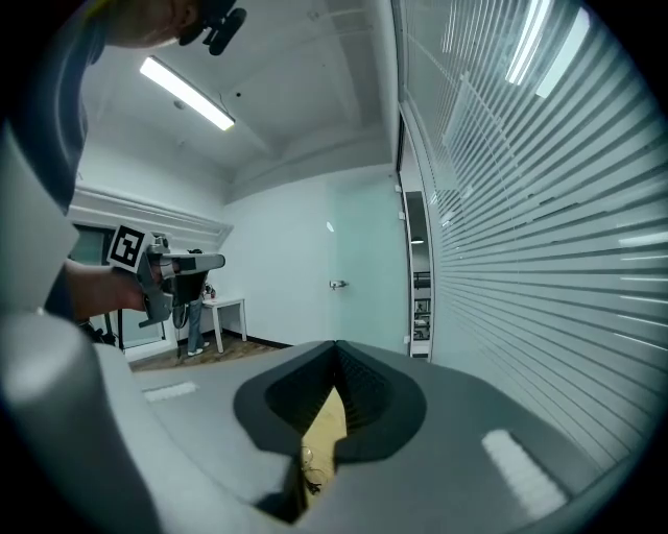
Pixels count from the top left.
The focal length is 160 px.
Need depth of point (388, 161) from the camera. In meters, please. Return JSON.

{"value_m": 1.70}

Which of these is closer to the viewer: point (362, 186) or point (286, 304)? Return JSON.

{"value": "point (362, 186)"}

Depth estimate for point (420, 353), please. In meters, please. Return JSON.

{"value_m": 1.53}

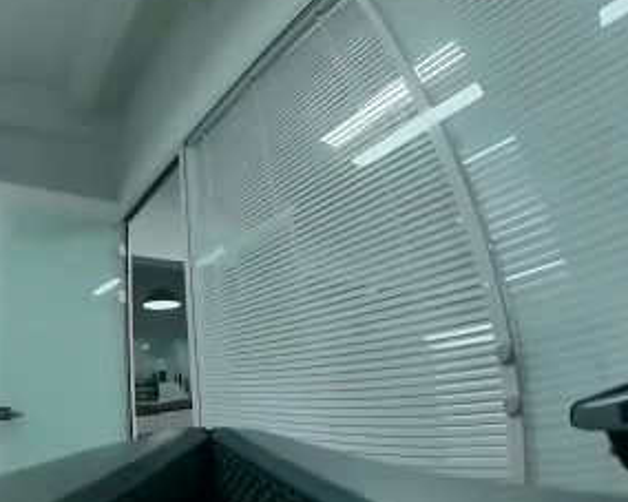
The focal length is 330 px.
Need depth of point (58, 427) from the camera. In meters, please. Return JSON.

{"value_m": 1.35}

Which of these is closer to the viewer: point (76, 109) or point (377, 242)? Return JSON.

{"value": "point (377, 242)"}

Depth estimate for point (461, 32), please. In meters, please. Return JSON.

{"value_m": 0.75}

